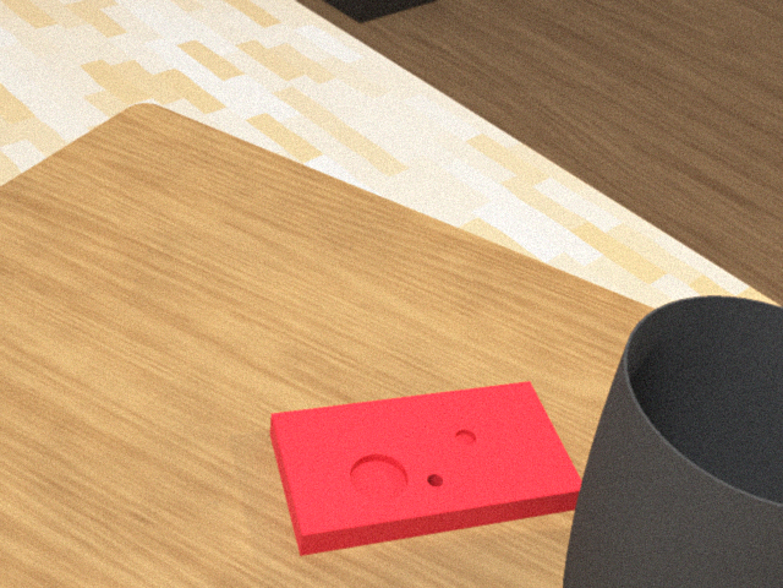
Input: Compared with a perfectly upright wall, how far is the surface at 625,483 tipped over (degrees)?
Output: 1°
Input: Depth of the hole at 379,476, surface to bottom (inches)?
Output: 0.2 inches
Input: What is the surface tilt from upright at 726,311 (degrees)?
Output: 0°
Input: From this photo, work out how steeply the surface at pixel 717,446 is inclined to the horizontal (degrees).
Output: 85°
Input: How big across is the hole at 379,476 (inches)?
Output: 1.0 inches
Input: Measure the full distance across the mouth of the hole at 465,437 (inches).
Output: 0.4 inches
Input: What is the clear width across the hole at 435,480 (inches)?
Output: 0.3 inches
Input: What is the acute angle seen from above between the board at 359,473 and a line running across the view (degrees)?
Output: 16°
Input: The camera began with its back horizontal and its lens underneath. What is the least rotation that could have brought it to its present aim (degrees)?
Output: 50°
